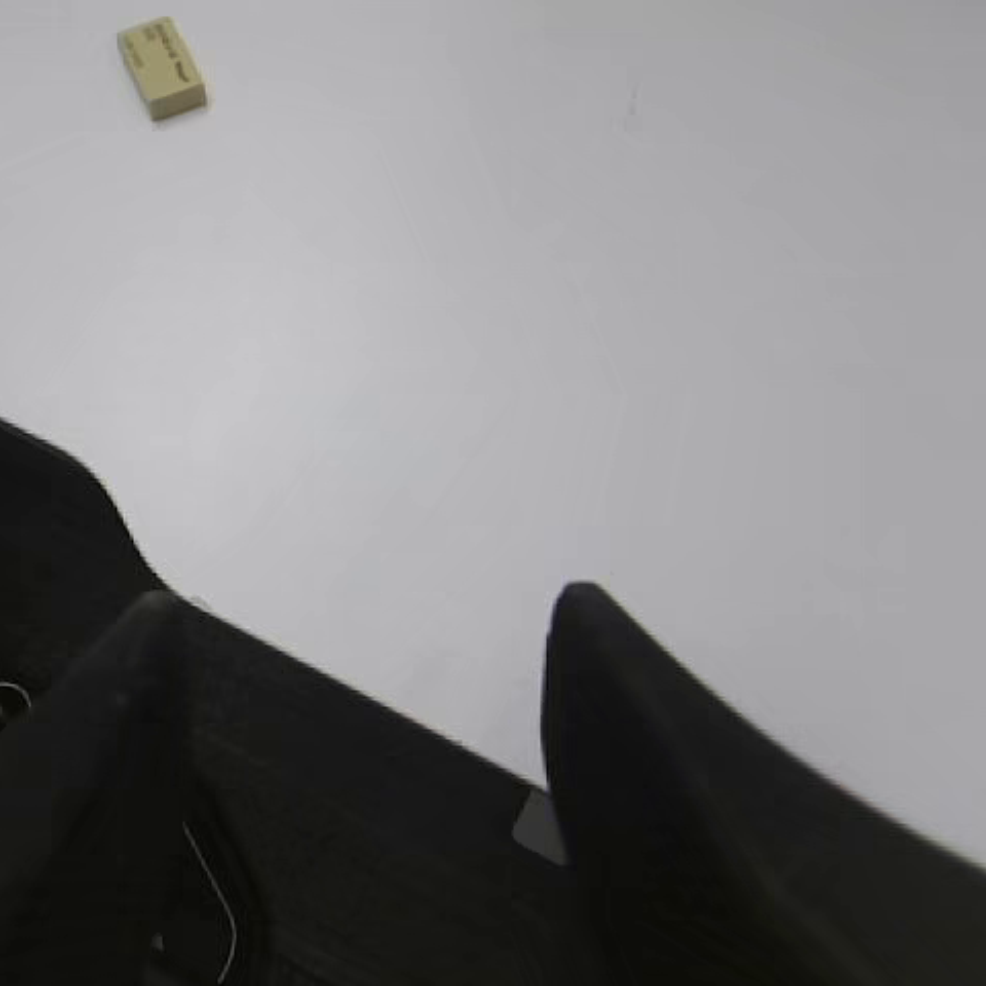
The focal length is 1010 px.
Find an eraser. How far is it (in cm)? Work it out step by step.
Position in the image: (159, 60)
Edges: (134, 81), (190, 55)
Size in pixels = √((190 − 134)² + (81 − 55)²) = 62 px
Real size ≈ 2.2 cm
Distance = focal length × real size / size in pixels = 1010 × 2.2 / 62 = 35.8 cm
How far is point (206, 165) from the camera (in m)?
0.356
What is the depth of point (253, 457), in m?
0.323
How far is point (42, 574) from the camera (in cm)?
98.8
